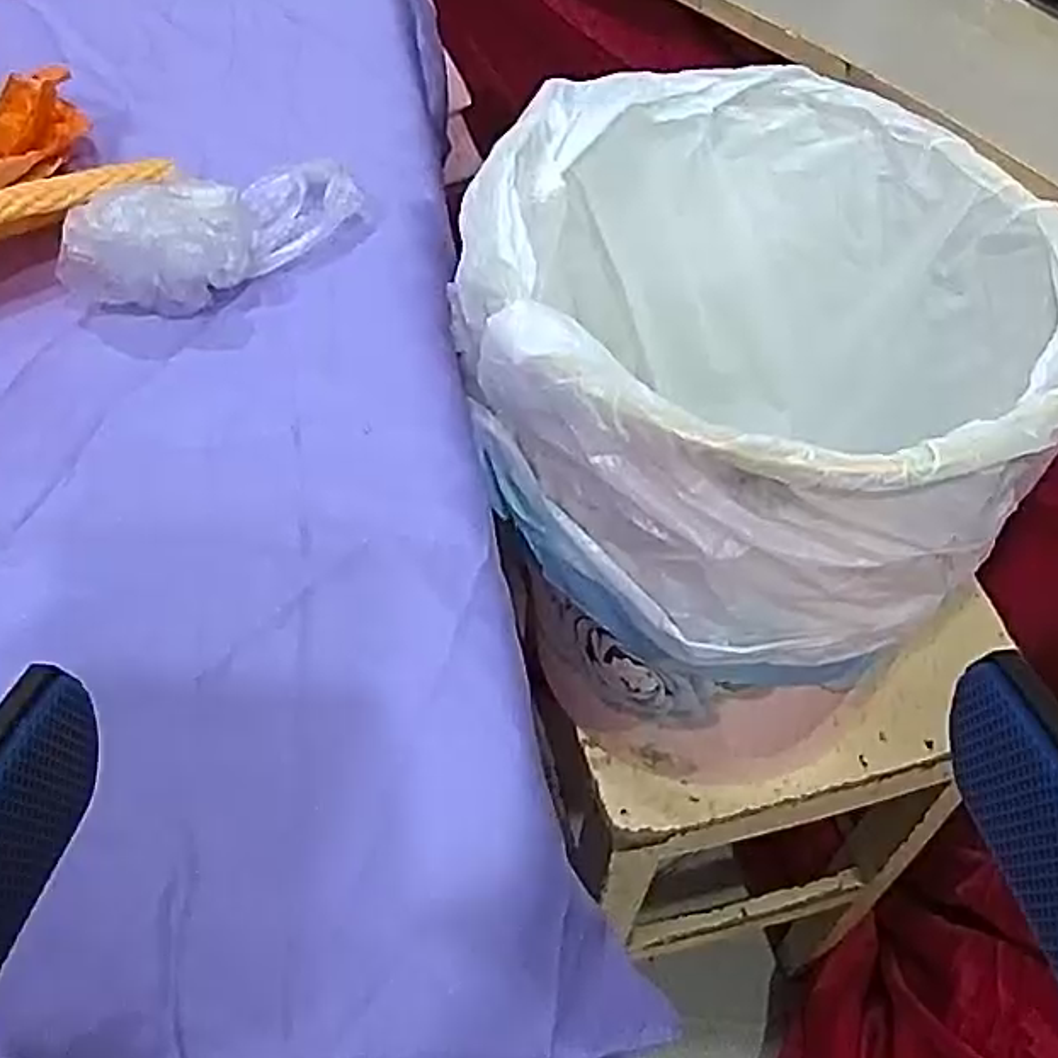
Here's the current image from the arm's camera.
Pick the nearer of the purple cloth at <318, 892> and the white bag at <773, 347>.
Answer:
the purple cloth
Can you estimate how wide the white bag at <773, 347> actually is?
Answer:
around 9.1 inches
